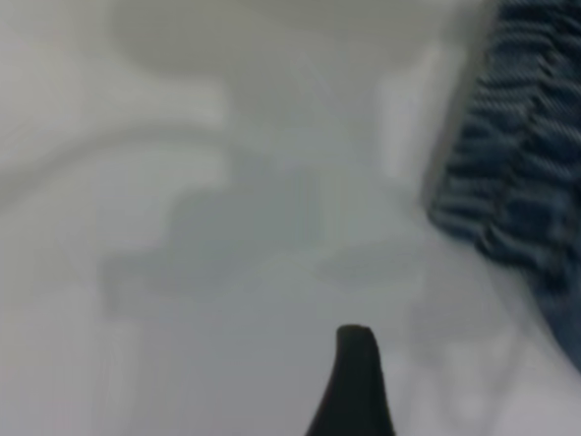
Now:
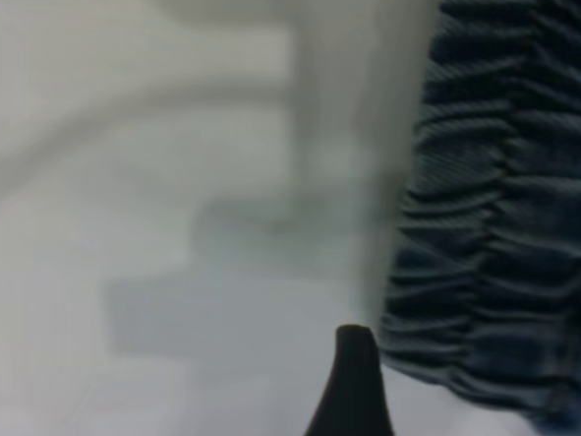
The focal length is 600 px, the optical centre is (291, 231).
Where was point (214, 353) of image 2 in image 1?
[269, 287]
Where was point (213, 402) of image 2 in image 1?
[261, 328]
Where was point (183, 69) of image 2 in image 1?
[289, 56]
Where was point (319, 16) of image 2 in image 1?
[395, 35]
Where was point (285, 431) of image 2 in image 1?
[314, 363]
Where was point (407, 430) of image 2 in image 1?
[411, 378]
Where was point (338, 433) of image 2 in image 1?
on the gripper
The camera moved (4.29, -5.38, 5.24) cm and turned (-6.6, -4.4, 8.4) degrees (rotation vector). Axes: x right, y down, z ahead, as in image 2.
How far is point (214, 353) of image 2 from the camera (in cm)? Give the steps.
Match in image 1: (269, 287)
Lens distortion: small
Without the rotation = (269, 287) rotated by (6.6, 4.4, -8.4) degrees = (318, 217)
Shift in y = 217 - 353 = -136 px
Pixels from centre = 217 - 231 = -14 px
Depth = (focal length · move down - pixels from centre · move ahead) / shift = (600 · (-5.38) - (-14) · 5.24) / (-136) = (-3228 - (-73.36)) / (-136) = -3154.64 / (-136) = 23.2 cm
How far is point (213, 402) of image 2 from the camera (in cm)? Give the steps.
Match in image 1: (261, 328)
Lens distortion: small
Without the rotation = (261, 328) rotated by (6.6, 4.4, -8.4) degrees = (316, 258)
Shift in y = 258 - 402 = -144 px
Pixels from centre = 258 - 231 = 27 px
Depth = (focal length · move down - pixels from centre · move ahead) / shift = (600 · (-5.38) - 27 · 5.24) / (-144) = (-3228 - 141.48) / (-144) = -3369.48 / (-144) = 23.4 cm
